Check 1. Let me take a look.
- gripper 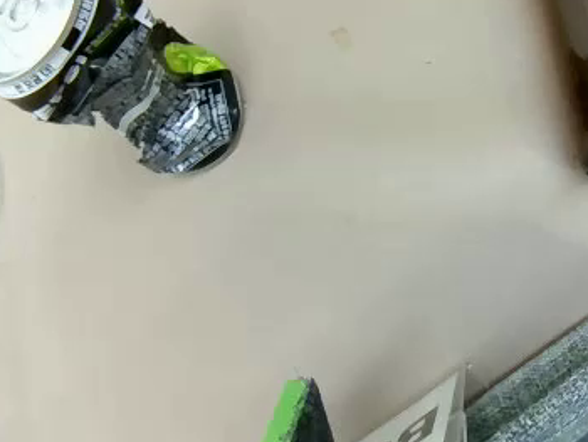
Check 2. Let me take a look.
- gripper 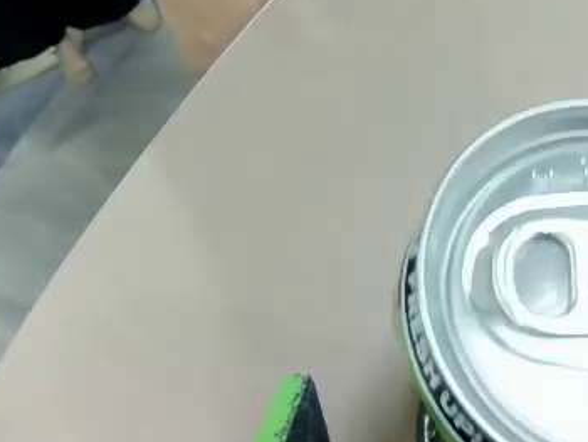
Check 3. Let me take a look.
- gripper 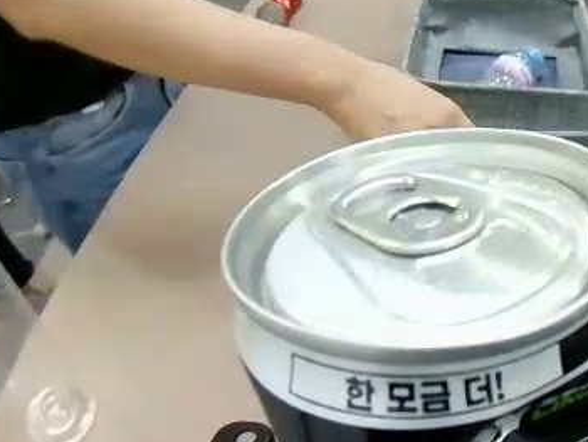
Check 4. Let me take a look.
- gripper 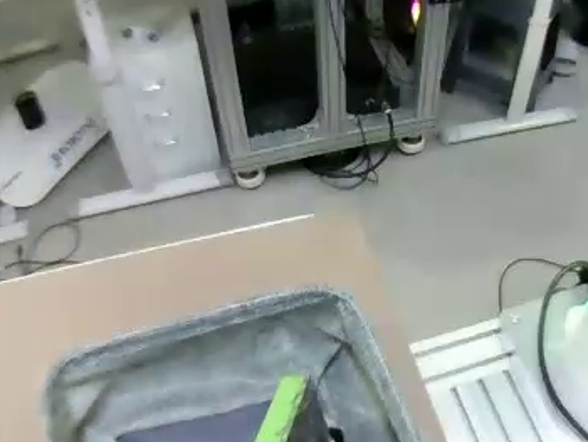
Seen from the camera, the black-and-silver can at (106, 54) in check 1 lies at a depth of 20 centimetres.
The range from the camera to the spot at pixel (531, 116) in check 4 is 179 centimetres.
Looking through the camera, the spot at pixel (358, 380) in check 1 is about 26 centimetres away.
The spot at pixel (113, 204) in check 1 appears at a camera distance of 32 centimetres.
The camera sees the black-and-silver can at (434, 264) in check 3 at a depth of 8 centimetres.
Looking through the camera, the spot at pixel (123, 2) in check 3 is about 47 centimetres away.
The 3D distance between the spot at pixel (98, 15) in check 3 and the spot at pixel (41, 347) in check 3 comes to 27 centimetres.
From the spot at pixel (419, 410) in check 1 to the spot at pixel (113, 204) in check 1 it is 19 centimetres.
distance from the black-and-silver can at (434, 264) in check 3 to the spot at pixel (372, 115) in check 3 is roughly 40 centimetres
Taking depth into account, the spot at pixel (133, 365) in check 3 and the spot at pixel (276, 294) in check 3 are 49 centimetres apart.
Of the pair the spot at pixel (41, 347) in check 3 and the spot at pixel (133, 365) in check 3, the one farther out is the spot at pixel (133, 365) in check 3.
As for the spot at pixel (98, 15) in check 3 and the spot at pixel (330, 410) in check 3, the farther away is the spot at pixel (98, 15) in check 3.
